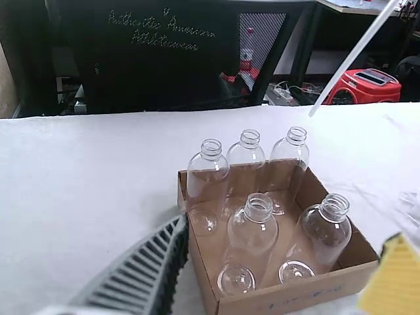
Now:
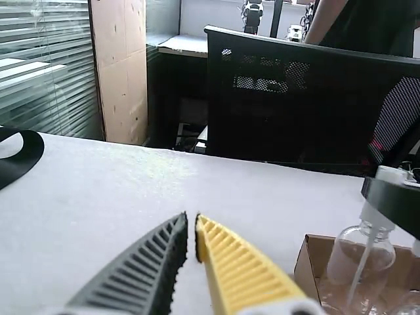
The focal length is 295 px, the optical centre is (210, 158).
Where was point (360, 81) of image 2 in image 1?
[216, 18]
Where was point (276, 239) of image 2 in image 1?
[160, 179]
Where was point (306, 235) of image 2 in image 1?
[179, 172]
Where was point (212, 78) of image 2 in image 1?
[69, 29]
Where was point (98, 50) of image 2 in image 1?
out of view
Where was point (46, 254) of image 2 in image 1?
out of view
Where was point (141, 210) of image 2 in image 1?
[20, 187]
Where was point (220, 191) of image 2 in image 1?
[103, 149]
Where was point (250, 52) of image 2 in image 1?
out of view
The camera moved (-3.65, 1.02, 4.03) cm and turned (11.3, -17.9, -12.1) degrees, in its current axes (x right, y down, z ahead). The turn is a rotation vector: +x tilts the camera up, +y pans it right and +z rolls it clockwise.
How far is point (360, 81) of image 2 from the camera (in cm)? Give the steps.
In image 1: (216, 18)
Lens distortion: small
With the camera's turn undone = (216, 18) rotated by (-11.3, 17.9, 12.1) degrees = (332, 91)
Disparity in x = 332 - 360 = -28 px
Pixels from centre = 332 - 210 = 122 px
Depth = (focal length * move right - pixels from centre * move ahead) / disparity = (295 * (-3.65) - 122 * 4.03) / (-28) = (-1076.75 - 491.66) / (-28) = -1568.41 / (-28) = 56.0 cm
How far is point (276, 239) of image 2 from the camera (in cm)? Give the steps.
In image 1: (160, 179)
Lens distortion: small
With the camera's turn undone = (160, 179) rotated by (-11.3, 17.9, 12.1) degrees = (243, 237)
Disparity in x = 243 - 276 = -33 px
Pixels from centre = 243 - 210 = 33 px
Depth = (focal length * move right - pixels from centre * move ahead) / disparity = (295 * (-3.65) - 33 * 4.03) / (-33) = (-1076.75 - 132.99) / (-33) = -1209.74 / (-33) = 36.7 cm
